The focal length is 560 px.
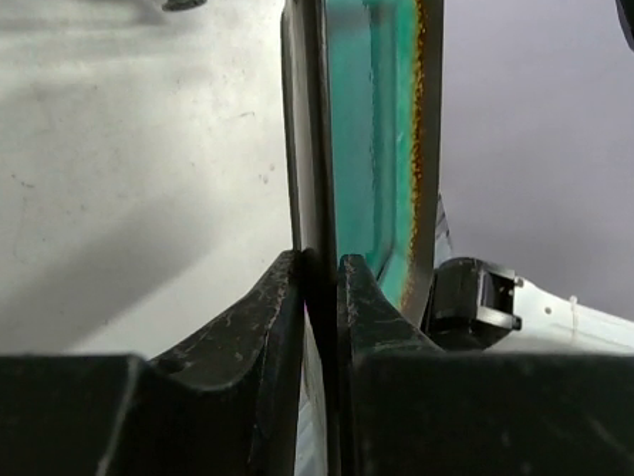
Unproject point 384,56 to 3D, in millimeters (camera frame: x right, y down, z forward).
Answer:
(27, -72, 215)

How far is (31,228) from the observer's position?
11.46 inches

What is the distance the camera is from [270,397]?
7.3cm

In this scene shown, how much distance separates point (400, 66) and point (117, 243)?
19.9cm

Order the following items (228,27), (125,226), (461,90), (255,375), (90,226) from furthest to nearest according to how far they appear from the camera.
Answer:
(461,90), (228,27), (125,226), (90,226), (255,375)

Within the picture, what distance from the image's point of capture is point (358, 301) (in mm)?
105

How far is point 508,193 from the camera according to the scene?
787mm

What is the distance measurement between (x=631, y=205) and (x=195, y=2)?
0.630 metres

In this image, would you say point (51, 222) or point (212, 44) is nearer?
point (51, 222)

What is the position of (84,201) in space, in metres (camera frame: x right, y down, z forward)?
(-0.130, -0.021, 0.319)

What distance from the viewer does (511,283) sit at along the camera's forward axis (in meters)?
0.534

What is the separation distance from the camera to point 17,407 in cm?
3.4

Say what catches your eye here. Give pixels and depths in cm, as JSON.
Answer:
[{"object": "green square plate", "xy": [377, 70], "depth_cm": 20.8}]

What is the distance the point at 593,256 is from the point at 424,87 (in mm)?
613

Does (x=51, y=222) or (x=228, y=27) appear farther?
(x=228, y=27)

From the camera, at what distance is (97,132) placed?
1.079 ft

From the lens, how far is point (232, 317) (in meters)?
0.098

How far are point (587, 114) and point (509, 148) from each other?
11.0 centimetres
